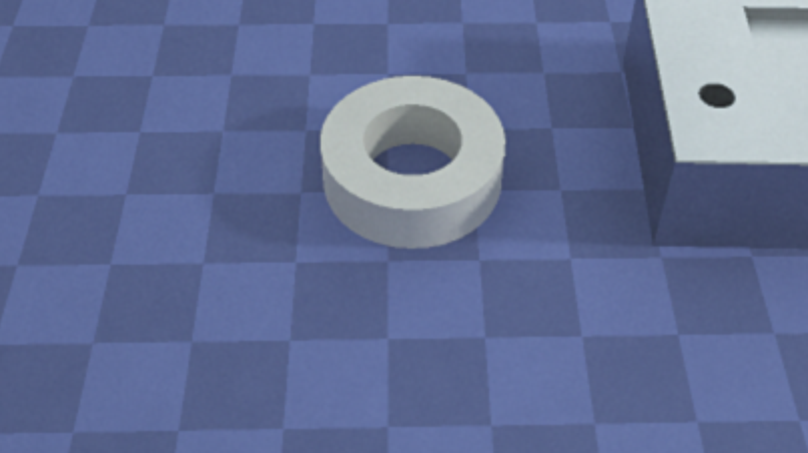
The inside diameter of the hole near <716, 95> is 1.2cm.
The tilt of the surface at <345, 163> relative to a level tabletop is 0°.
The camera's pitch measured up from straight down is 39°.
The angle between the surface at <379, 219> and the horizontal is 90°.
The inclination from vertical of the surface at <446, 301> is 90°.
